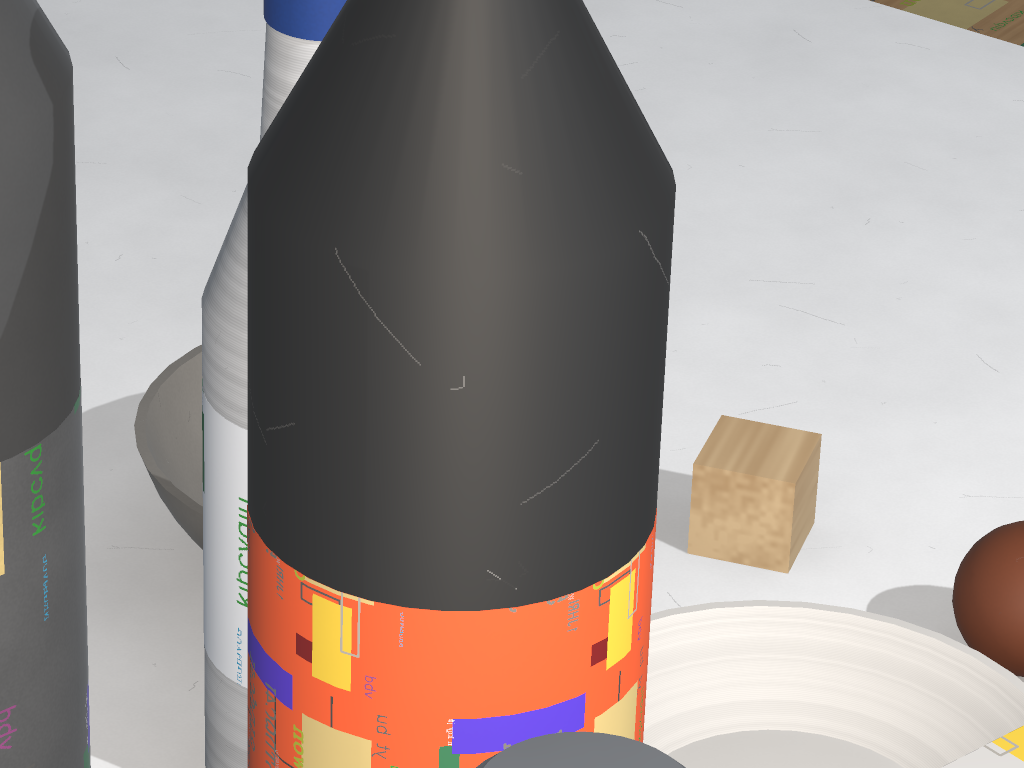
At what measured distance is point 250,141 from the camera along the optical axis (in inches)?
52.45

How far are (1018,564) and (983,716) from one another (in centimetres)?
4.8

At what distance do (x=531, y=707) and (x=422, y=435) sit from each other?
71 millimetres

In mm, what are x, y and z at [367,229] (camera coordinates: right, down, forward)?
(-28, -30, 754)

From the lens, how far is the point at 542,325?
2.491 feet

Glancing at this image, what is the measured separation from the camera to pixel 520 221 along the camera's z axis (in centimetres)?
75.2

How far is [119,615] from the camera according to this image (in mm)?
1067

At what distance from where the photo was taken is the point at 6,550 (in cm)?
84.6

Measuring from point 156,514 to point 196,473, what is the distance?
0.091 ft

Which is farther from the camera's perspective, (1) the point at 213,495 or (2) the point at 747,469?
(2) the point at 747,469

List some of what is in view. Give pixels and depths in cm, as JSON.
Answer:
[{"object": "cube", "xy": [754, 493], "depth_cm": 108.9}]

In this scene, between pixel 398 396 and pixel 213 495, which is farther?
pixel 213 495

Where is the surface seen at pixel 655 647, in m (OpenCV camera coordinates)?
(0.038, 0.070, 1.026)

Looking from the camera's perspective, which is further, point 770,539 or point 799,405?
point 799,405

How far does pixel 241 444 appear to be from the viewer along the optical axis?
933 mm

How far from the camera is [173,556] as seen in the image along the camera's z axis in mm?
1095

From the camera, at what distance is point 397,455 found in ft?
2.532

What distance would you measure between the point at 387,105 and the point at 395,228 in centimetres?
2.4
